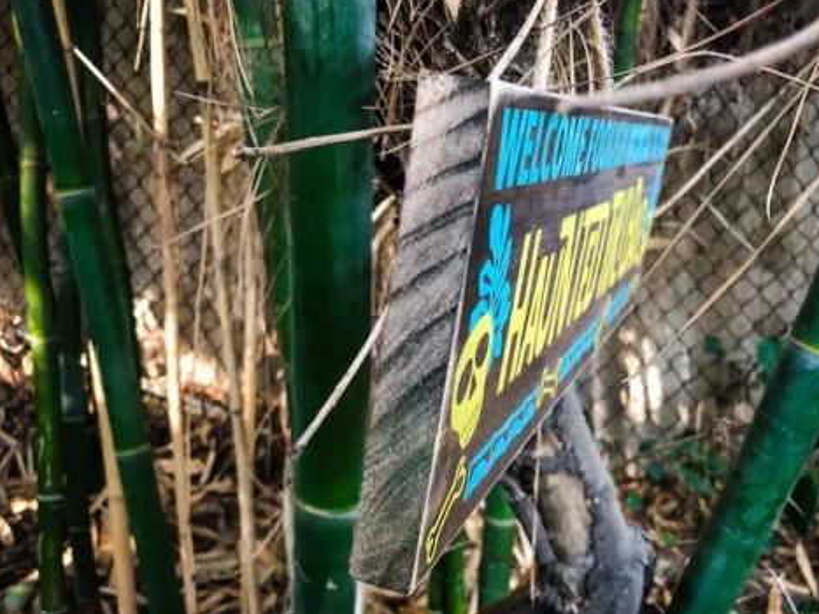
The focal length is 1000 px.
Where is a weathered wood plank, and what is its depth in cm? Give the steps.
Position in the image: (493, 297)
Endpoints: (384, 585), (563, 104)
Apparent span = sqrt((563 - 384)**2 + (585 - 104)**2) = 513 px
Real span ~ 17.3 cm
Distance from the camera = focal length * real span / apparent span = 1000 * 17.3 / 513 = 33.7 cm
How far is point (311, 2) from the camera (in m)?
0.389
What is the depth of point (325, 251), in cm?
41.7
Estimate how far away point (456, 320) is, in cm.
31.5
